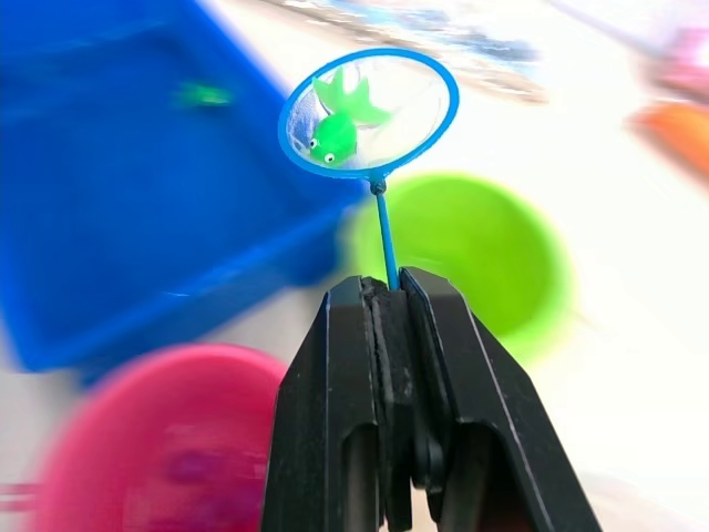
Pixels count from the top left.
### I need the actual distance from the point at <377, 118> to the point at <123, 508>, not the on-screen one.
0.197 metres

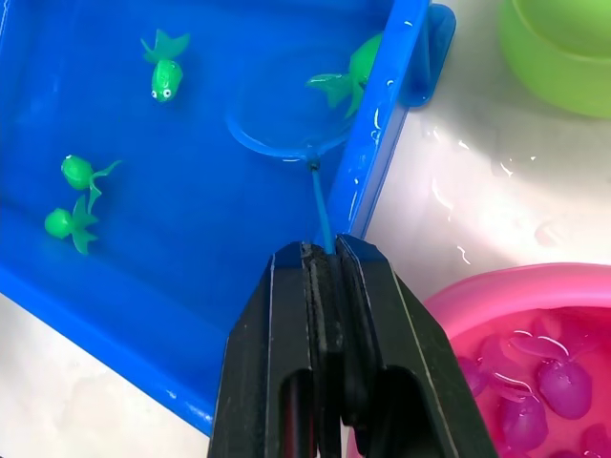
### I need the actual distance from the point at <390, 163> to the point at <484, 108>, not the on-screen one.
0.050 metres

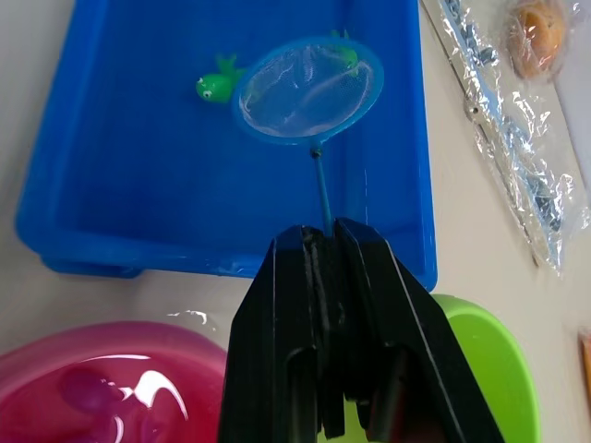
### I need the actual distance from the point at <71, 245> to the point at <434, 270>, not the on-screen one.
0.180 metres

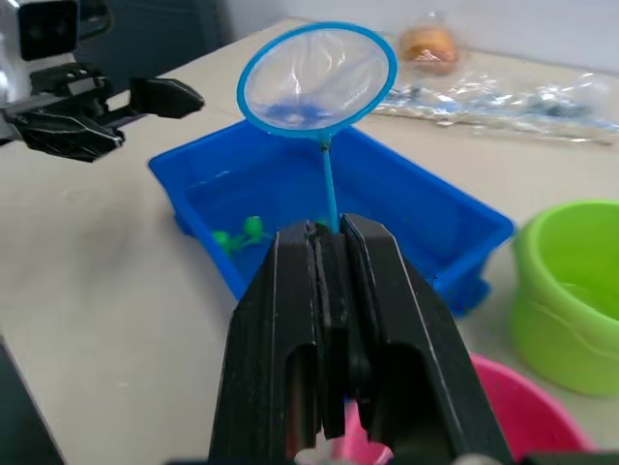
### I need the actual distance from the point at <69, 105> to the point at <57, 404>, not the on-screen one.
0.234 metres

